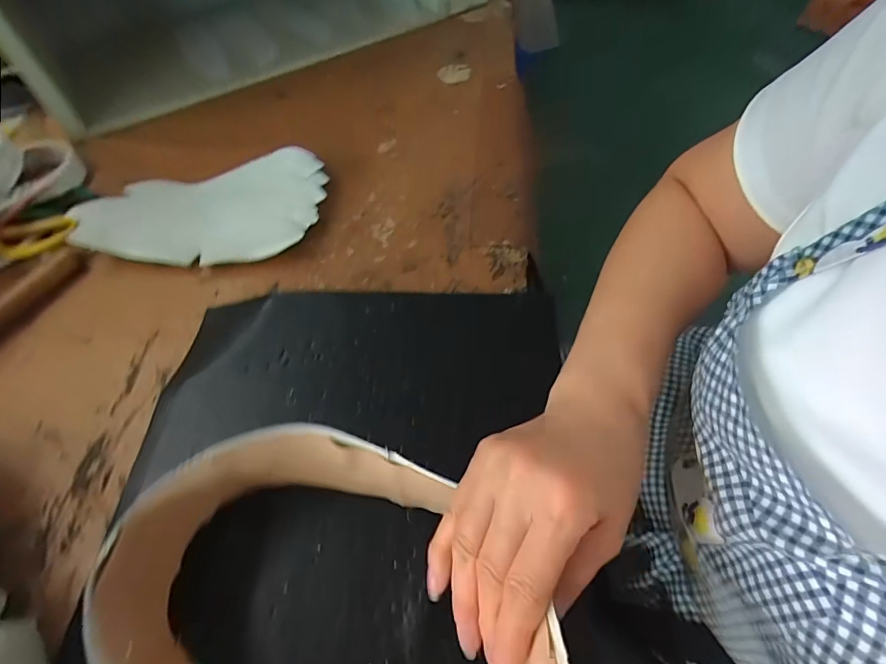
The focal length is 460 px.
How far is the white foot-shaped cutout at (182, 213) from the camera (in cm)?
49.0
